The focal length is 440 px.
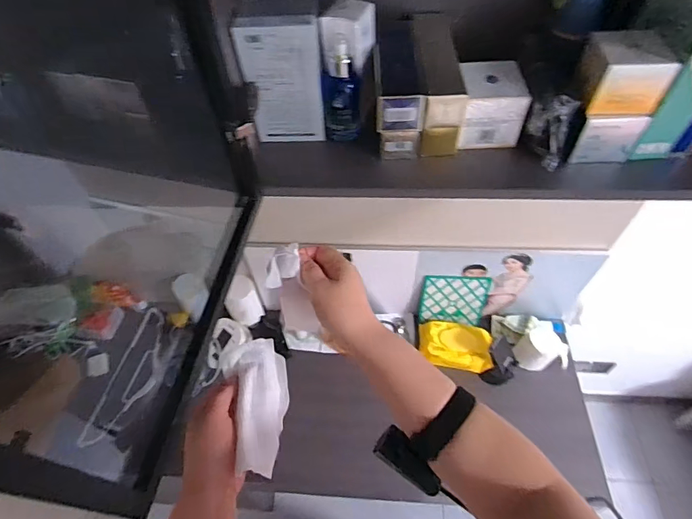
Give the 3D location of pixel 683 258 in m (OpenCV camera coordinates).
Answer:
(1.213, -0.008, 1.629)

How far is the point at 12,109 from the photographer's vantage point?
66.5 centimetres

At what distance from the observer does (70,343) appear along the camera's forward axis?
50.54 inches

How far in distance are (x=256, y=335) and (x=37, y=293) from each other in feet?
2.117

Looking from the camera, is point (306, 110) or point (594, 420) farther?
point (594, 420)

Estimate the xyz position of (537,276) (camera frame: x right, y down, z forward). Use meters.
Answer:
(0.546, 0.045, 1.279)

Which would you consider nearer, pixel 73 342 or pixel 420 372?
pixel 420 372

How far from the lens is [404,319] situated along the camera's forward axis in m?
1.352

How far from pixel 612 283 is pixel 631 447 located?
0.708 metres

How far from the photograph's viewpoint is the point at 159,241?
1377 mm

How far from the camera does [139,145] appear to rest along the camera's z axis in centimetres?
82.7

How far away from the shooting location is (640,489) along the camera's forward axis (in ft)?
6.283

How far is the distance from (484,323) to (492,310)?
0.050m

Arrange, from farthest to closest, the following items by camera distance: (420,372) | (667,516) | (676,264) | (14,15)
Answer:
(667,516)
(676,264)
(14,15)
(420,372)

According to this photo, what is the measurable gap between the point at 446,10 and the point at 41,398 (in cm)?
138.3

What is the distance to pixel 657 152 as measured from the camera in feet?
1.814

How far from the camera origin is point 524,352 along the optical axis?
121.5cm

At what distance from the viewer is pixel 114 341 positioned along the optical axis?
133.8 centimetres

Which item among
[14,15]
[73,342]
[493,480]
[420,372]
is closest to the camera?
[493,480]

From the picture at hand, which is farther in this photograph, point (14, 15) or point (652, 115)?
point (14, 15)

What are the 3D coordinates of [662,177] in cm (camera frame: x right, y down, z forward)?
(40.8, -10.7, 57.6)

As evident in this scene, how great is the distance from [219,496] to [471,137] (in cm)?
50.0

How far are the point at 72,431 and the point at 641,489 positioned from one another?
2.144m
